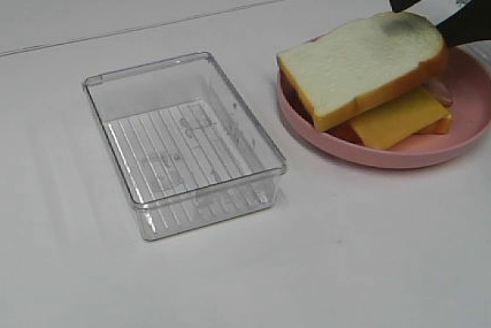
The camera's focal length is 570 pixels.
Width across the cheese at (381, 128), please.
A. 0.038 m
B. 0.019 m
A
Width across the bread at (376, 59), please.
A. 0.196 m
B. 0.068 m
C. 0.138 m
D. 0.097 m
C
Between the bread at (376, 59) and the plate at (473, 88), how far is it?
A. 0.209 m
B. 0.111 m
B
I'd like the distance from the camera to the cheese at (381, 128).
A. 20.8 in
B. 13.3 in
A
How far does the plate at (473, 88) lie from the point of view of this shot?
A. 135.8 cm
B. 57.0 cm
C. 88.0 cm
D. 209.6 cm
B
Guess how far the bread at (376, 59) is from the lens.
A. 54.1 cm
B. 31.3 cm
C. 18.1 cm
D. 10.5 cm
A
